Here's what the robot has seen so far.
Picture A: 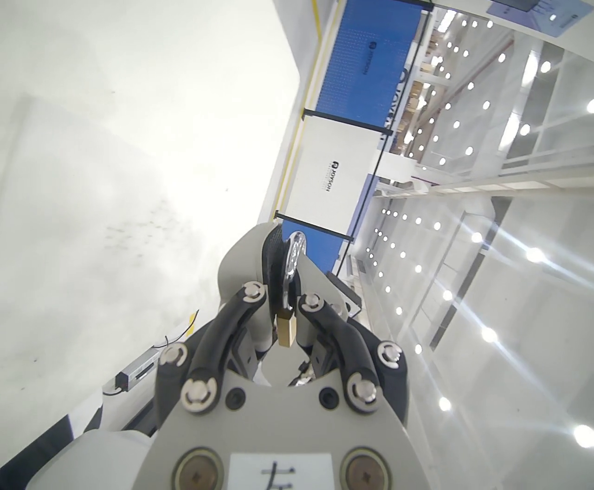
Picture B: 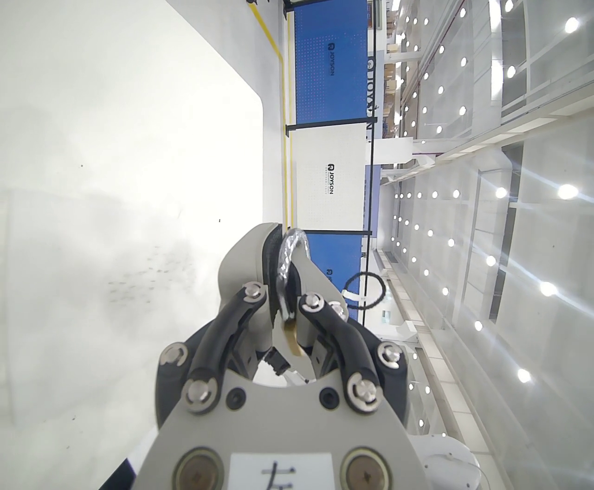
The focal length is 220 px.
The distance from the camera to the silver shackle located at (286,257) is 0.11 meters.
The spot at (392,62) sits 5.13 meters from the camera.
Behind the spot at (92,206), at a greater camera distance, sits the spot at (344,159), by 2.64 meters.
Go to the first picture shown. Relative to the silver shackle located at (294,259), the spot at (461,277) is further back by 4.20 meters.
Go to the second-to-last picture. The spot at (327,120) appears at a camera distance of 2.84 meters.
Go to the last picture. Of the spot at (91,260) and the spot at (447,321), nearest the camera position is the spot at (91,260).
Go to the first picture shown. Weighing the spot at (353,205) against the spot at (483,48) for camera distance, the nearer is the spot at (353,205).
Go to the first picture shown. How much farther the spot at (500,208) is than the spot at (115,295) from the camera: 3.58 meters.
